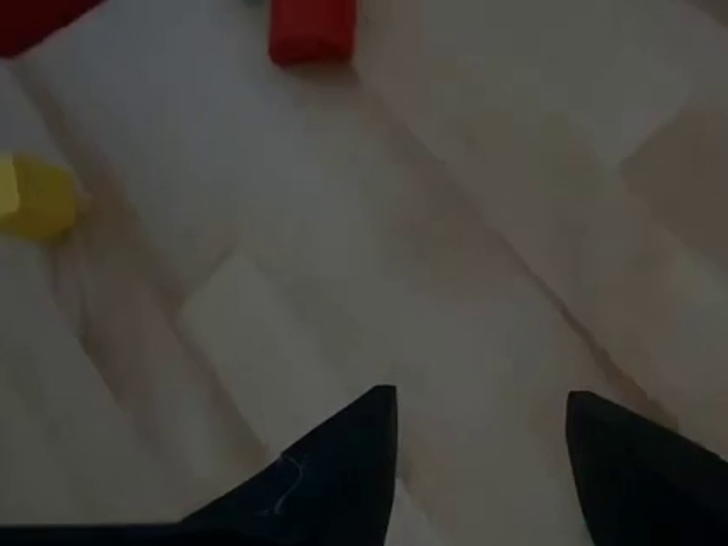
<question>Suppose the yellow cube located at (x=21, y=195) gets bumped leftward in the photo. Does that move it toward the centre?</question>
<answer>no</answer>
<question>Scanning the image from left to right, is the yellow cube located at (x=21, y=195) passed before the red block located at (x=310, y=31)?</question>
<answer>yes</answer>
